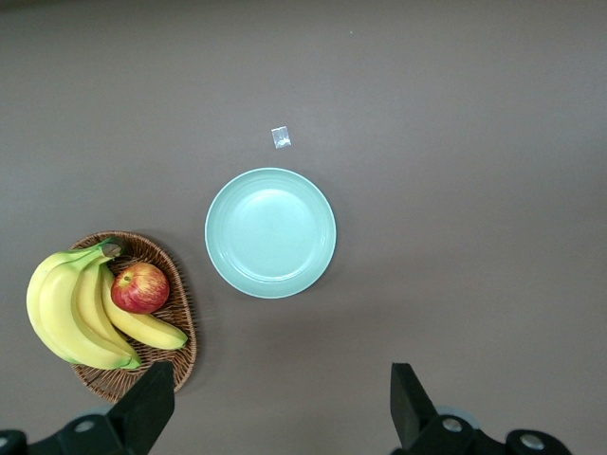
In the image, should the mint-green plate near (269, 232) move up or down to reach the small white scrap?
Up.
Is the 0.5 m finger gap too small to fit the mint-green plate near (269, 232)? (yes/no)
No.
